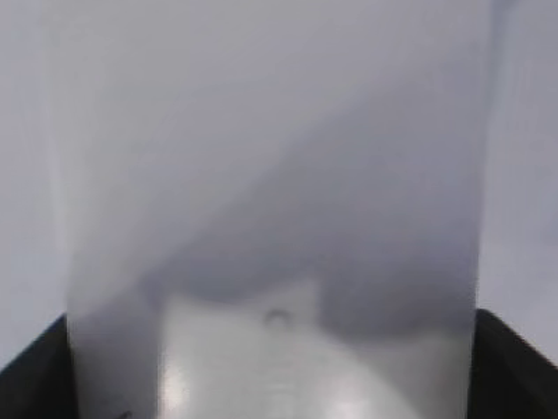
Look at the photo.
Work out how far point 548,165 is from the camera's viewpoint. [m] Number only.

0.21

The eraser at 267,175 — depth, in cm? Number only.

10

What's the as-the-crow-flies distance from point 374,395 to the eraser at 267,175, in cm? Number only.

4

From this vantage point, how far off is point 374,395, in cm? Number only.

11

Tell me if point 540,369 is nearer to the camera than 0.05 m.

nope

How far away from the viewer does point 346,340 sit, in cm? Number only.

10

